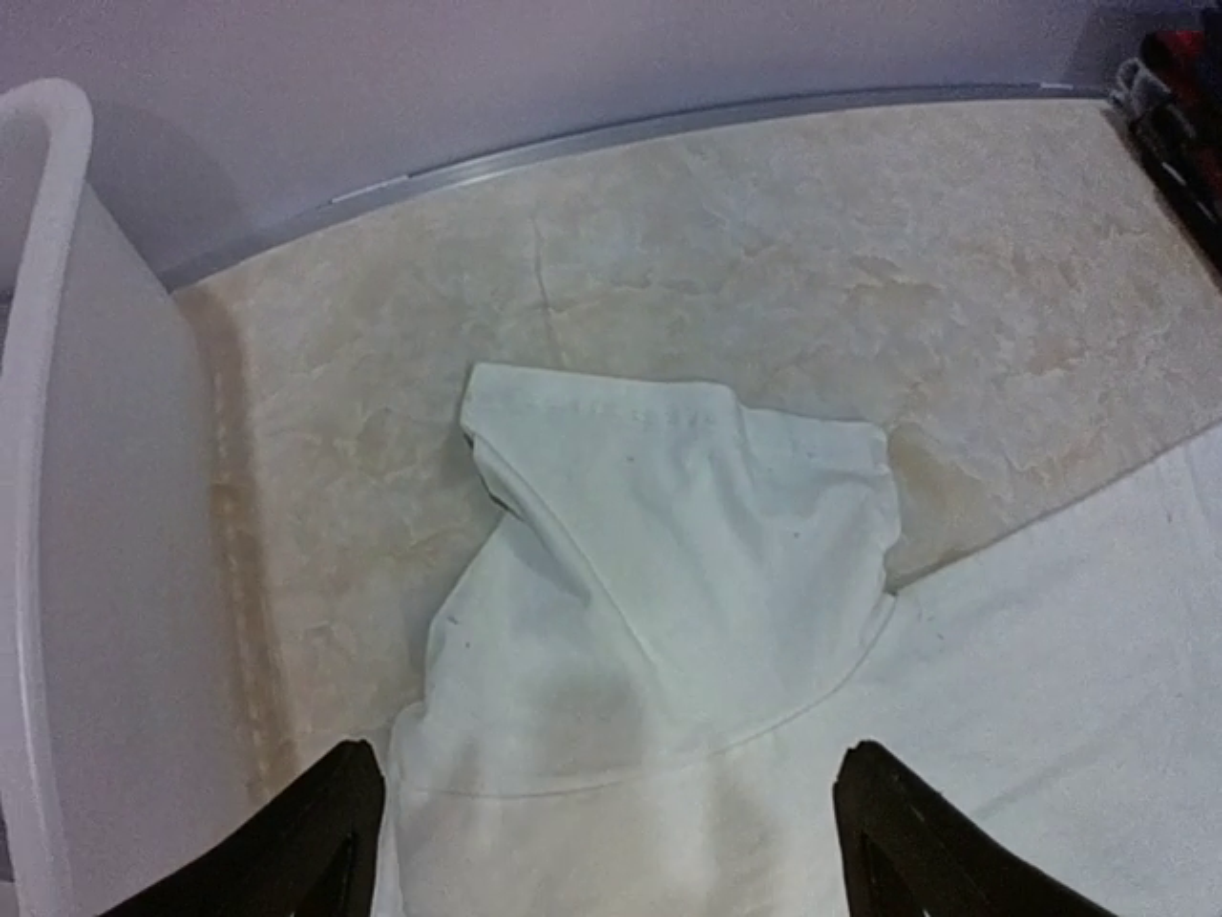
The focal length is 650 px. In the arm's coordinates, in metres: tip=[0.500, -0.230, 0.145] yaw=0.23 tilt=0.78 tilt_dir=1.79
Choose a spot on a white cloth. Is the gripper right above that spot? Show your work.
White cloth: at (652, 688)
Spot straight below the gripper: (601, 721)
Error right in the image ≈ 0.019 m
Error up in the image ≈ 0.012 m
Image right, in the arm's axes = (cos(yaw), sin(yaw)) = (cos(0.23), sin(0.23)) = (0.974, 0.228)
Image up, in the arm's axes = (-sin(yaw), cos(yaw)) = (-0.228, 0.974)
Move = error right * image right + error up * image up = 0.019 * (0.974, 0.228) + 0.012 * (-0.228, 0.974) = (0.016, 0.016) m
Target = tip + move = (0.500, -0.230) + (0.016, 0.016) = (0.516, -0.214) m
Distance to move = sqrt(0.016^2 + 0.016^2) = 0.023 m
Lined up (within 0.02 m)? 0.023 >= 0.02, so no
